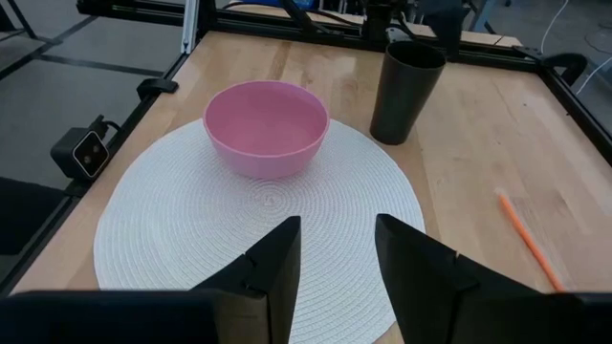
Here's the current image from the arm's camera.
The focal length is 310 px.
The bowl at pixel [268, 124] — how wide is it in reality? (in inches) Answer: 5.6 in
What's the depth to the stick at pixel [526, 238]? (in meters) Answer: 0.364 m
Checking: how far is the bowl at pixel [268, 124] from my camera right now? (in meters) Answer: 0.434 m
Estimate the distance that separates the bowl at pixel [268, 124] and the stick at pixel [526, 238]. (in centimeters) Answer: 35.4 cm
